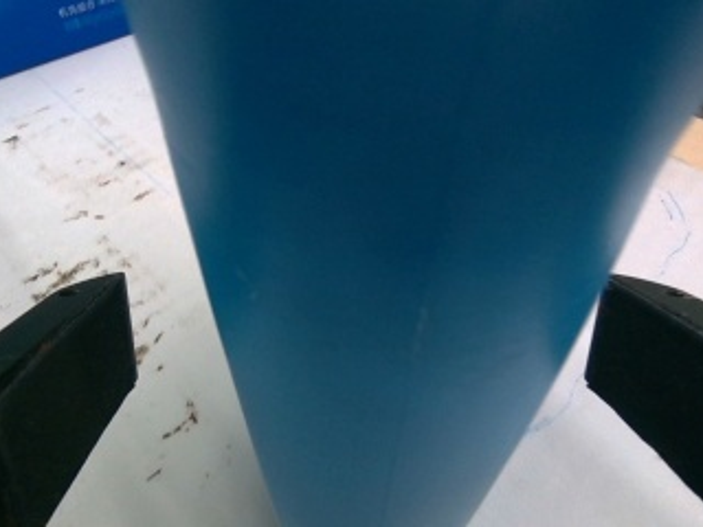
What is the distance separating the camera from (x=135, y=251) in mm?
206

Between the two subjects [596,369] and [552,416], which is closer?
[596,369]

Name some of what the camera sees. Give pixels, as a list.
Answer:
- bottle (398,165)

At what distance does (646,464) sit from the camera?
156mm

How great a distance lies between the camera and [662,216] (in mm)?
232

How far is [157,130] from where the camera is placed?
0.881 feet

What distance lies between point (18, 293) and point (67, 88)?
6.84 inches

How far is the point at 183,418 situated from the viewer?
0.517 ft

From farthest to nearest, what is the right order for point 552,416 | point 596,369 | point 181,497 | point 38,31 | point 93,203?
point 38,31, point 93,203, point 552,416, point 181,497, point 596,369

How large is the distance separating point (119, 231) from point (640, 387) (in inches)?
8.11

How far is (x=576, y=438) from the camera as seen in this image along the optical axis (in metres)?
0.160

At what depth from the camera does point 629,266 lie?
210mm

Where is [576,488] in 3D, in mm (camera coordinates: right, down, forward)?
(68, 68, 150)

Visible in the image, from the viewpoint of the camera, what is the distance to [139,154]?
0.828 ft

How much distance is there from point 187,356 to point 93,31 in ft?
0.943

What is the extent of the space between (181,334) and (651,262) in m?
0.198

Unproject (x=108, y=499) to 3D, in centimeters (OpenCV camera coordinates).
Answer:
(-7.4, 7.2, 14.0)

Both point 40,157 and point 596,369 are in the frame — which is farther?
point 40,157
